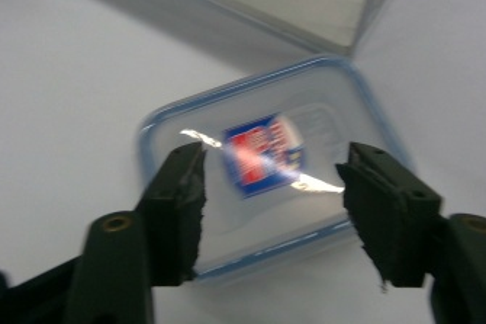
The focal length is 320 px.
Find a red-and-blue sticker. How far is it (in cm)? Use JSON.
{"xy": [263, 143], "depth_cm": 15.9}
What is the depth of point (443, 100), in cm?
21.3
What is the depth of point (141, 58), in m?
0.248
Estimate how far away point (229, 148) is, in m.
0.160
